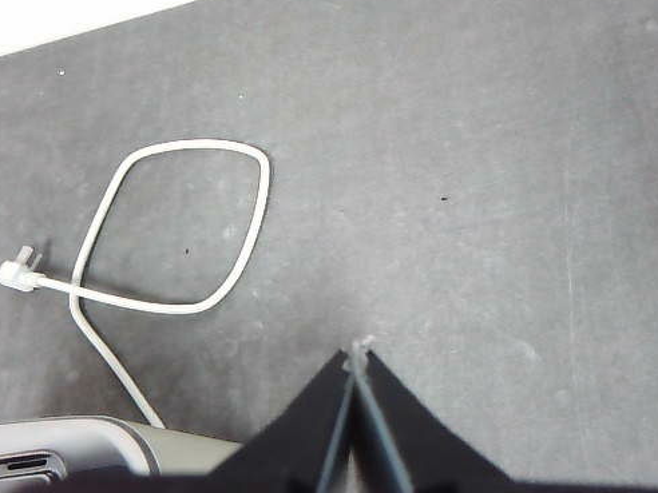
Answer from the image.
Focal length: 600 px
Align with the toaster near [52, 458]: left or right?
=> The toaster near [52, 458]? left.
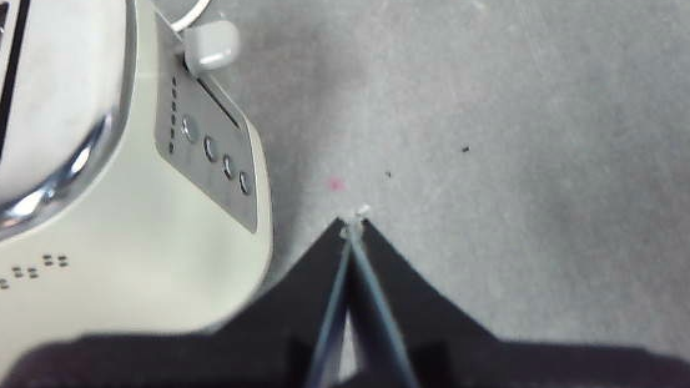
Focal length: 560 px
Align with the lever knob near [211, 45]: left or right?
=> The lever knob near [211, 45]? left.
